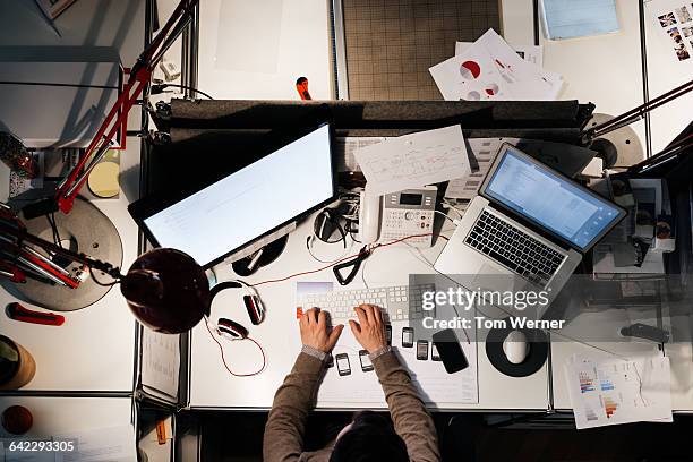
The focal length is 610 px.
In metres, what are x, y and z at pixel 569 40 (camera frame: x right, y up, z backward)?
(0.64, 0.55, -1.75)

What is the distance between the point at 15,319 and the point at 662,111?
174cm

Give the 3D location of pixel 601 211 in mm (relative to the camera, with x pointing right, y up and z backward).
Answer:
(600, 47, -1432)

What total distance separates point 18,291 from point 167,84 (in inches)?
24.5

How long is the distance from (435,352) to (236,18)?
42.6 inches

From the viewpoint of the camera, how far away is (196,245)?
4.53ft

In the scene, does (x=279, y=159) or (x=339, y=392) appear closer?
(x=279, y=159)

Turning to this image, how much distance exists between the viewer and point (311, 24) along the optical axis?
1740 millimetres

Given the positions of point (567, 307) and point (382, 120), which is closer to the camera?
point (382, 120)

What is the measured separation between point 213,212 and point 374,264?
1.71 feet

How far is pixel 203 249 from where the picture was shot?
140cm

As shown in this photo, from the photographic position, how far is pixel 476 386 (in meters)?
1.59

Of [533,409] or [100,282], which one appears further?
[533,409]

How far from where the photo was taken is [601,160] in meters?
1.61

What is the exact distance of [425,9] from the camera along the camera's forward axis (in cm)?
172

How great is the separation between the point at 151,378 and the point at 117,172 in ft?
1.49

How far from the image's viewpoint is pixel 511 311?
1626 millimetres

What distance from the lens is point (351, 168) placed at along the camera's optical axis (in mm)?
1509

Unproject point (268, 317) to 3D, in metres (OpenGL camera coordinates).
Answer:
(-0.21, -0.23, -1.63)

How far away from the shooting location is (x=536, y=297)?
5.28ft

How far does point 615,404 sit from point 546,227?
0.50 meters
